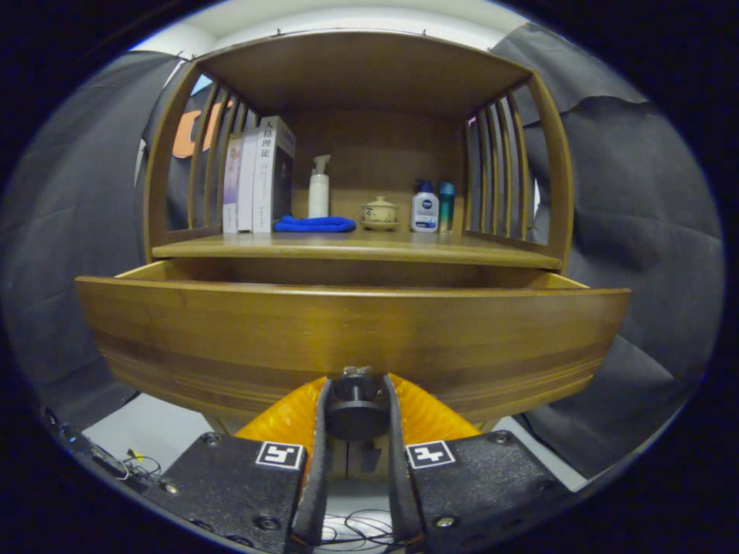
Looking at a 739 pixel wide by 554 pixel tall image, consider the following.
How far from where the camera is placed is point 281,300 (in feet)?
0.442

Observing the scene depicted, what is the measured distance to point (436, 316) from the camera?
0.471 ft

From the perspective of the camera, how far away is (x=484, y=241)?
42.7 cm

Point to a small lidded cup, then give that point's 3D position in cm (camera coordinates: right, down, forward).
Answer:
(379, 211), at (2.2, -15.4, 49.1)

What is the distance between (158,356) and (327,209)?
0.464 meters

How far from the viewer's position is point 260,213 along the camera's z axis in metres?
0.406

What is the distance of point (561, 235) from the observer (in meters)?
0.246

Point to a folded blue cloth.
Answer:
(314, 223)

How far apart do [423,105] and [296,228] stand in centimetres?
46.1

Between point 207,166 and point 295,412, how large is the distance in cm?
45.5

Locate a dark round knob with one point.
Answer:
(355,409)

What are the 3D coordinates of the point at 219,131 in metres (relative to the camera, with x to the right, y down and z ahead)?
(-0.277, -0.317, 0.317)

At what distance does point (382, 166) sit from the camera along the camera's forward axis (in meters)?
0.541

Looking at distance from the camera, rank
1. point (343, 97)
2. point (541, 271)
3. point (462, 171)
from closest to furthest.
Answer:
point (541, 271) < point (343, 97) < point (462, 171)

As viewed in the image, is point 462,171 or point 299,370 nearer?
point 299,370

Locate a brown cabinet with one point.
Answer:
[558, 176]

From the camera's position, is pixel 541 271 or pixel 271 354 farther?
pixel 541 271

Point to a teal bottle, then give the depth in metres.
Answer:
(446, 205), 0.549 metres

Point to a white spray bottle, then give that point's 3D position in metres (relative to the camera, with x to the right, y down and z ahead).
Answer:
[319, 188], at (-0.107, -0.222, 0.503)

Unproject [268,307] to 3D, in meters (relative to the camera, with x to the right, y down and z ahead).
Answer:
(-0.059, 0.020, 0.134)

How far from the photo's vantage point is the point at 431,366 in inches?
5.99

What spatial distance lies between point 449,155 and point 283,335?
611 millimetres

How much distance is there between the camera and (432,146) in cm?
52.5
